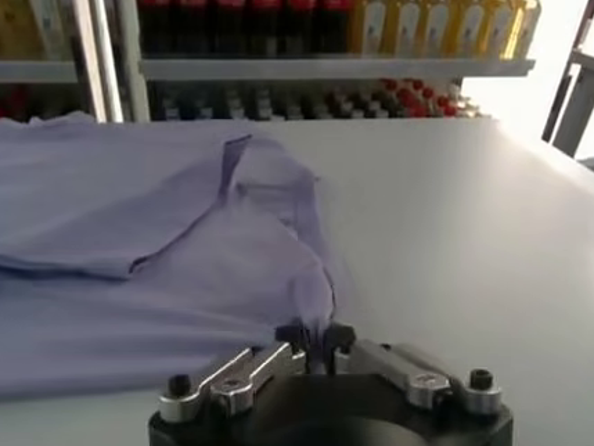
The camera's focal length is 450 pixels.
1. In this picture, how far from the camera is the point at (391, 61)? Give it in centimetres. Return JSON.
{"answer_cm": 97.0}
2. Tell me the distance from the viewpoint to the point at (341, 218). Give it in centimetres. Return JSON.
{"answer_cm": 31.2}
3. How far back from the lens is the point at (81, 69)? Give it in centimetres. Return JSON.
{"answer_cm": 79.6}
